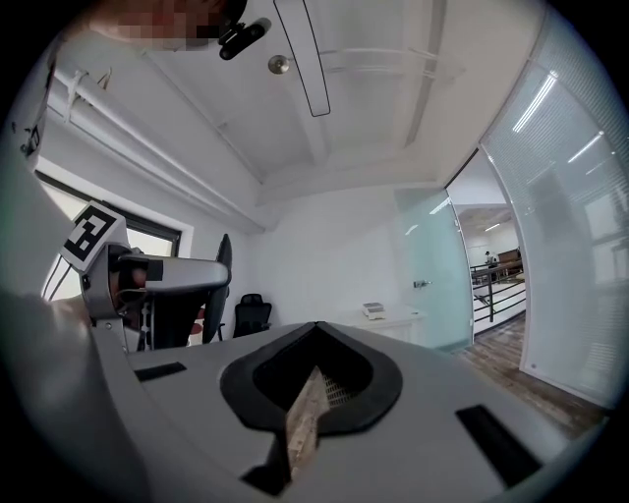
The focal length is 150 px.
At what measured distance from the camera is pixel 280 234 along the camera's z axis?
2.237m

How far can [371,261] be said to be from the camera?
188.1cm

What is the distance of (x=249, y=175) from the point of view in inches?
92.25

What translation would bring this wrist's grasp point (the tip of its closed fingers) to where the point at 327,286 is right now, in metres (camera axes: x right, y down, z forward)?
(0.160, 0.433, 1.834)

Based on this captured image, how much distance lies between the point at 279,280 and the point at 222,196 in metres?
1.327

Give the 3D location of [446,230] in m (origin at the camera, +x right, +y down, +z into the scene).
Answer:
(1.810, -0.273, 1.664)

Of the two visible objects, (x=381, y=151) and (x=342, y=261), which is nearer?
(x=342, y=261)

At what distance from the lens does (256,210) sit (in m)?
2.434

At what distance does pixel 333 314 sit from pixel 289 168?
263.5 centimetres

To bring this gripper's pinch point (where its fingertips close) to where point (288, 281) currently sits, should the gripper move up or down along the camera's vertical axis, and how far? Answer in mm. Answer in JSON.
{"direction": "down", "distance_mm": 396}

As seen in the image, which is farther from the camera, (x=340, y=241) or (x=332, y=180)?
(x=332, y=180)

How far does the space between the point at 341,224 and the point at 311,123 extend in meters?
1.515

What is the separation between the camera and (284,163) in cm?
252.3

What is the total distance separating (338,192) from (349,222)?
1.750 feet

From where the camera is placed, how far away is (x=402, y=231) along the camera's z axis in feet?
6.121

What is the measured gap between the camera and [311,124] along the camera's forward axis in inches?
67.50

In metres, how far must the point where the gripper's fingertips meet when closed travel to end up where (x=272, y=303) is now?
2.169

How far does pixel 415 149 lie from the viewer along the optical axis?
217.8 cm

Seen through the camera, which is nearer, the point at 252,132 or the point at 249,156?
the point at 252,132

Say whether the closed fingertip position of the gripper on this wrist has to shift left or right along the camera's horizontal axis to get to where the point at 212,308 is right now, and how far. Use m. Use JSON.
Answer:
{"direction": "left", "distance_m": 0.095}

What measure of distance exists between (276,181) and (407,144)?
261.8cm

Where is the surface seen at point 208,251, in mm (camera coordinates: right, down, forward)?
(-1300, 24, 1570)

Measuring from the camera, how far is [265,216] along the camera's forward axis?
236.3 centimetres

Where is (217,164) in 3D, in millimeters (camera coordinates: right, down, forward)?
(-1342, -1166, 1639)

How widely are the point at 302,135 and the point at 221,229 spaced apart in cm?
188.0
